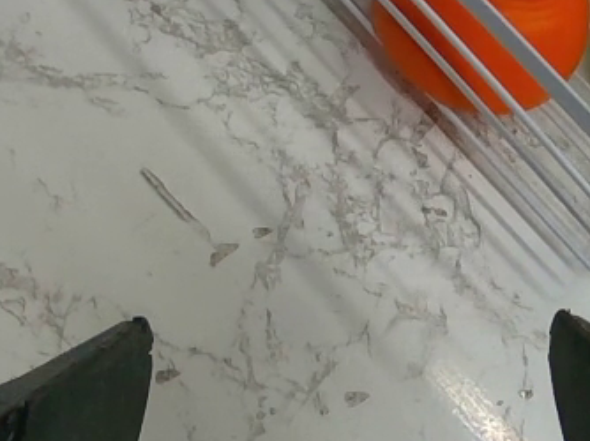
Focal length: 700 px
> Along the viewing direction, how far away is point [20, 194] in inches? Round it.
13in.
> What's the straight distance from point [302, 60] over to point [437, 85] in inches? Round it.
3in.
> Can you tell if point [322, 417] is more than 19in away from the camera? Answer yes or no.
No.
> Find the distance between point [442, 302] and the camera. In inches, please. Round it.
13in.
> delta depth point [302, 60] vs point [163, 420] in inches? Round it.
3in.
> Please tell me the depth of point [437, 85] as seen from the camera. In inches, please. Round it.
13in.
